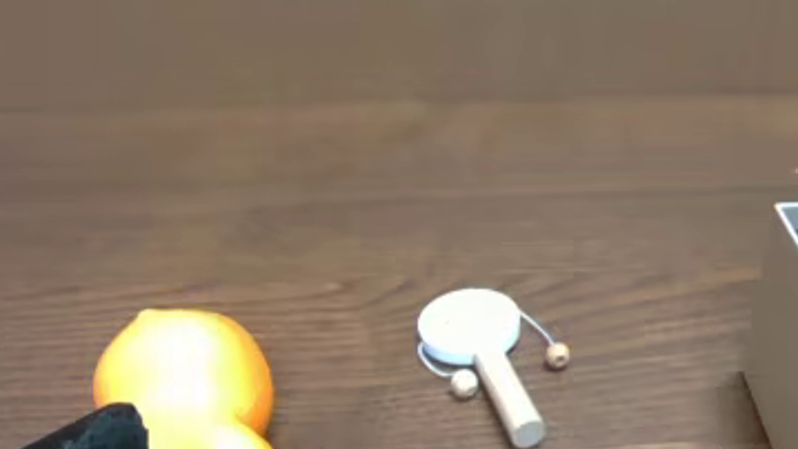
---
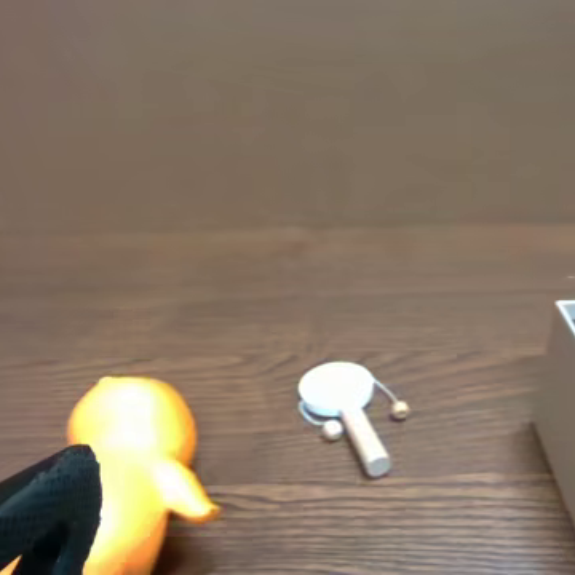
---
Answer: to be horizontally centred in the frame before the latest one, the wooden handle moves left.
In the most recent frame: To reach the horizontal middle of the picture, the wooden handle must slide left.
